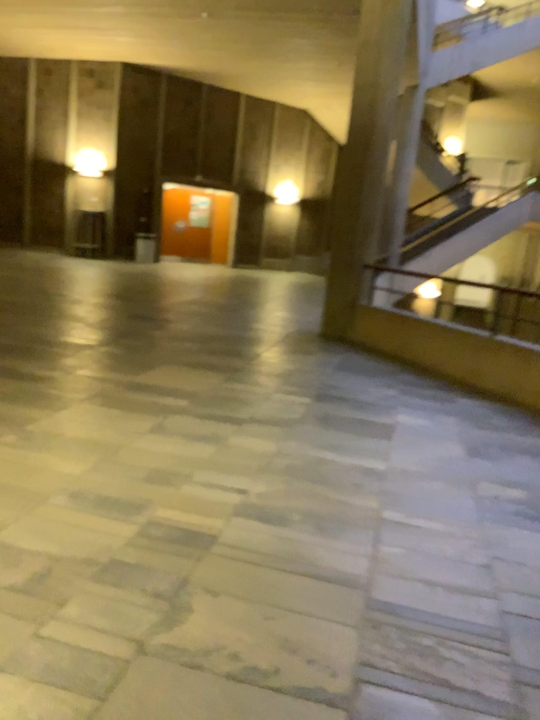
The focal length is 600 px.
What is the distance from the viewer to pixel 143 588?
1.96 meters

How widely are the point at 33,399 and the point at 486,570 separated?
2.77 m

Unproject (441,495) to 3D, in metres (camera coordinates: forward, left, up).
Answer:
(2.89, -0.83, -0.68)

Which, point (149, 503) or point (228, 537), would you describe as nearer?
point (228, 537)

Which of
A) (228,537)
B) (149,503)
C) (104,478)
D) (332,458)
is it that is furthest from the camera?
(332,458)

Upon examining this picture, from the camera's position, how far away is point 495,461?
345 cm

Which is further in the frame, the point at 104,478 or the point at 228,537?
the point at 104,478

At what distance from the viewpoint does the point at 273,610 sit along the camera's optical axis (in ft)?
6.22

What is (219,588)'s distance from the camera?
6.53ft

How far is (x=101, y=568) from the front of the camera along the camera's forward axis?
6.70 feet

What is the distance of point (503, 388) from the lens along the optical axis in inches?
197

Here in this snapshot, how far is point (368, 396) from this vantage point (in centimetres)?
447

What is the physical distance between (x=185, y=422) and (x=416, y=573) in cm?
177

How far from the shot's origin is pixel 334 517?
256 centimetres

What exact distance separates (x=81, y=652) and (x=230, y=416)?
7.06 ft

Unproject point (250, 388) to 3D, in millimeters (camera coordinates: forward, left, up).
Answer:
(4375, 135, -261)

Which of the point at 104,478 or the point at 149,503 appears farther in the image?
the point at 104,478

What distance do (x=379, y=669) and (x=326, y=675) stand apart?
16 centimetres

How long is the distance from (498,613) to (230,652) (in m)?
0.92

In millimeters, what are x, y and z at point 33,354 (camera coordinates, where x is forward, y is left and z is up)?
(4781, 1860, -18)

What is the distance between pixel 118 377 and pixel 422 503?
96.8 inches

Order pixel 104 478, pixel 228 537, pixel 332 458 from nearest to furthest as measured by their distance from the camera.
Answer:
pixel 228 537, pixel 104 478, pixel 332 458

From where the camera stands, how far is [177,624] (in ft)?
5.89
